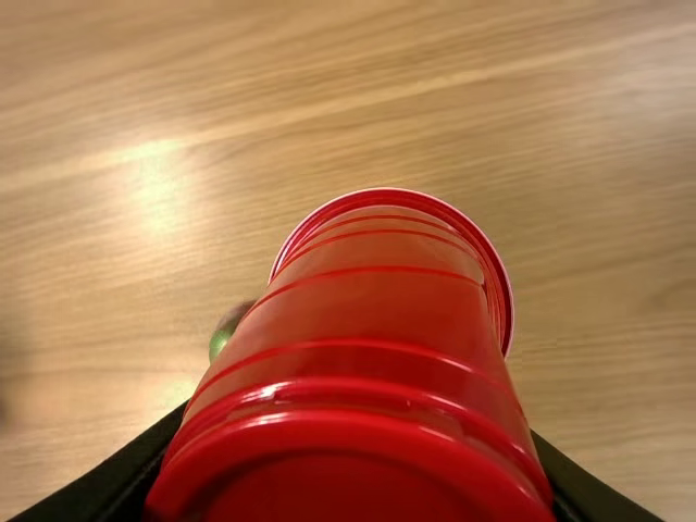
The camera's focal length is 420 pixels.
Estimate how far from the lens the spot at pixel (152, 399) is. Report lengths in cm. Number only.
30.1
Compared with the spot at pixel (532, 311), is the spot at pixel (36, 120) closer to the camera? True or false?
False.
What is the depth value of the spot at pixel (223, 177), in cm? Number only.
31.4
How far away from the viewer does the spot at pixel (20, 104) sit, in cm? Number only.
34.1
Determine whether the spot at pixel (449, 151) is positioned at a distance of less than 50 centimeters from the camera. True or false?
True.
